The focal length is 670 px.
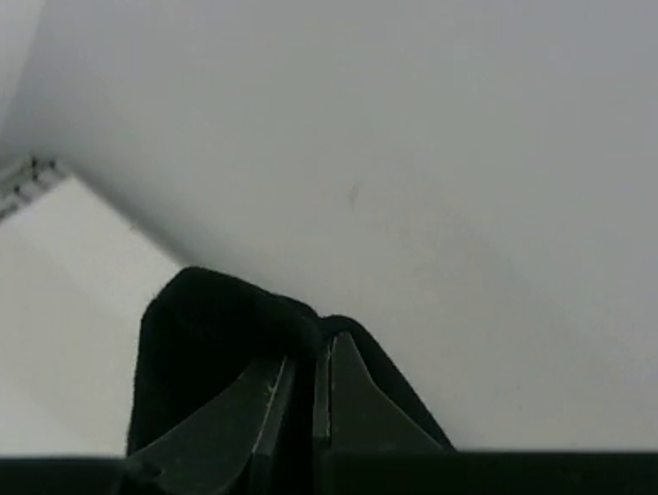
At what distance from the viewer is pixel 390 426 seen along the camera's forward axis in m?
0.088

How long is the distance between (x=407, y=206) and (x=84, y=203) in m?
0.376

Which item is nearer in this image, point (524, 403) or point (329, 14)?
point (329, 14)

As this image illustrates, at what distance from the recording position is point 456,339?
748 mm

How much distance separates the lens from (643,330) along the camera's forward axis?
2.180 ft

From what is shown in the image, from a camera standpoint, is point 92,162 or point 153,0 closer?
point 153,0

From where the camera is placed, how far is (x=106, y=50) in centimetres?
73.1

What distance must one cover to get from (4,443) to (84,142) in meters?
0.381

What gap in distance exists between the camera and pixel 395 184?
2.250 feet

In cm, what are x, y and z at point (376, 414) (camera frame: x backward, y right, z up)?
(-9.3, 0.7, -2.4)

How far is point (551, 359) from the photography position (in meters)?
0.717

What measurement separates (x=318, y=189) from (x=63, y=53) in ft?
1.077

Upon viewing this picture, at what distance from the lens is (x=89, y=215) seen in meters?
0.767

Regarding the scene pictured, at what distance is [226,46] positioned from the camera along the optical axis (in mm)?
680

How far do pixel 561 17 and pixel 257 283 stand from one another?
0.445m

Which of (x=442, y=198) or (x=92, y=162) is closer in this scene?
(x=442, y=198)

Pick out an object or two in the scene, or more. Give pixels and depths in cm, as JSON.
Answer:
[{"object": "black shirt", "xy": [213, 342], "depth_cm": 13.8}]

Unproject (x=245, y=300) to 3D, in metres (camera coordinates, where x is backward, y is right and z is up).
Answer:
(-0.132, -0.017, -0.011)
